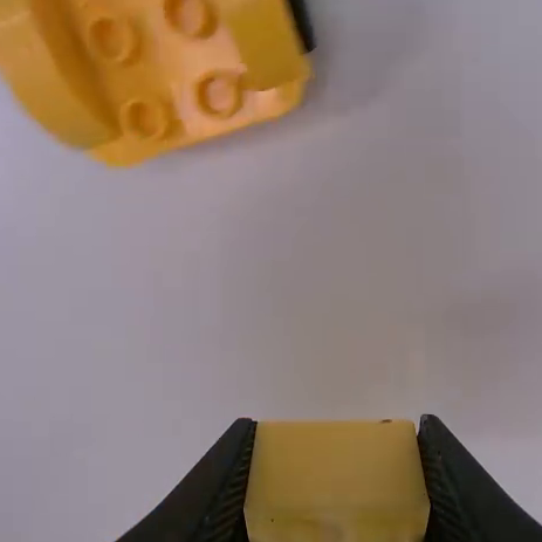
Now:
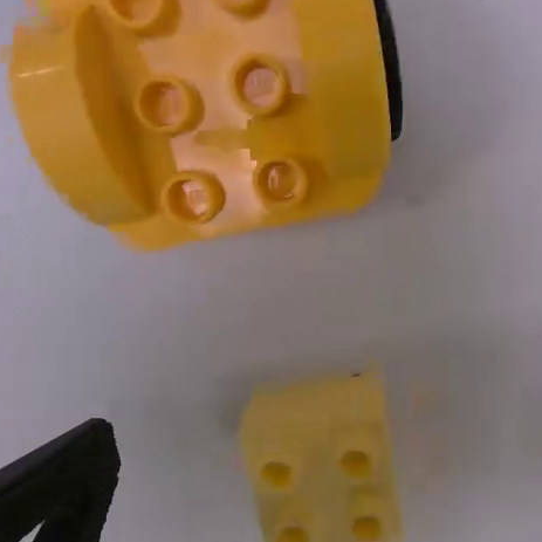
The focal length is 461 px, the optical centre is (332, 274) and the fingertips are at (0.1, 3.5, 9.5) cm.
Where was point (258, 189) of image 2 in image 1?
[199, 104]
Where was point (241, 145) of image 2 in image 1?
[180, 67]
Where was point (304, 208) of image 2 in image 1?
[241, 119]
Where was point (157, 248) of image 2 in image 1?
[126, 164]
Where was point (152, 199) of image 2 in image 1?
[115, 123]
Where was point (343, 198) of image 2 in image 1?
[273, 107]
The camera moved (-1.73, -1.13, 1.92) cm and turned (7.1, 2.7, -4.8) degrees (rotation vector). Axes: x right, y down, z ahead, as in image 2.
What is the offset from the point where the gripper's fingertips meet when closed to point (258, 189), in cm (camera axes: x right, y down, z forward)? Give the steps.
Match in image 1: (199, 104)
Lens distortion: small
With the camera's turn undone = (199, 104) rotated by (-7.1, -2.7, 4.8) degrees = (193, 153)
Disparity in x = 193 − 258 = -65 px
Pixels from centre = 193 − 332 = -139 px
Depth = (focal length × move right − pixels from centre × move ahead) ÷ disparity = (461 × (-1.73) − (-139) × 1.92) ÷ (-65) = (-797.53 − (-266.88)) ÷ (-65) = -530.65 ÷ (-65) = 8.2 cm
Right of the camera = (x − centre x) × depth ÷ focal length = (258 − 332) × 8.2 ÷ 461 = -1.3 cm
Down from the camera = (y − centre y) × depth ÷ focal length = (189 − 274) × 8.2 ÷ 461 = -1.5 cm
Offset = (right, down, depth) − fingertips = (-1.3, -1.5, 8.2) − (0.1, 3.5, 9.5) = (-1.4, -5.0, -1.3) cm
Between the fingers? no
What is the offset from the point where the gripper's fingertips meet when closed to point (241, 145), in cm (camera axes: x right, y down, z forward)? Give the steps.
Match in image 1: (180, 67)
Lens distortion: small
With the camera's turn undone = (180, 67) rotated by (-7.1, -2.7, 4.8) degrees = (179, 117)
Disparity in x = 179 − 241 = -62 px
Pixels from centre = 179 − 332 = -153 px
Depth = (focal length × move right − pixels from centre × move ahead) ÷ disparity = (461 × (-1.73) − (-153) × 1.92) ÷ (-62) = (-797.53 − (-293.76)) ÷ (-62) = -503.77 ÷ (-62) = 8.1 cm
Right of the camera = (x − centre x) × depth ÷ focal length = (241 − 332) × 8.1 ÷ 461 = -1.6 cm
Down from the camera = (y − centre y) × depth ÷ focal length = (145 − 274) × 8.1 ÷ 461 = -2.3 cm
Offset = (right, down, depth) − fingertips = (-1.6, -2.3, 8.1) − (0.1, 3.5, 9.5) = (-1.7, -5.8, -1.4) cm
Between the fingers? no
